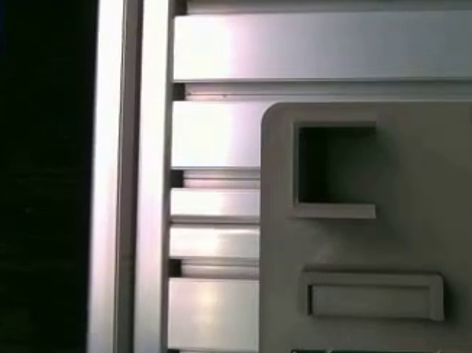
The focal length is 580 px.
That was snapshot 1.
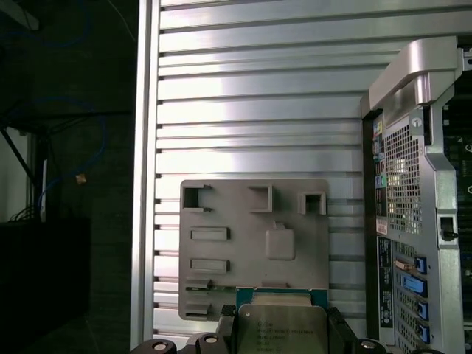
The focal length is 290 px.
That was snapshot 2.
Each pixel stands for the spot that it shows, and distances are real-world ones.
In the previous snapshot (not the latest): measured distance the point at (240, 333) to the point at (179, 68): 11.9 cm.
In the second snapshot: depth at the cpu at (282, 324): 13.5 cm.
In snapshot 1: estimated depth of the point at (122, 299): 26.5 cm.
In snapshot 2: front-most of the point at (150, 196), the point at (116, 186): The point at (150, 196).
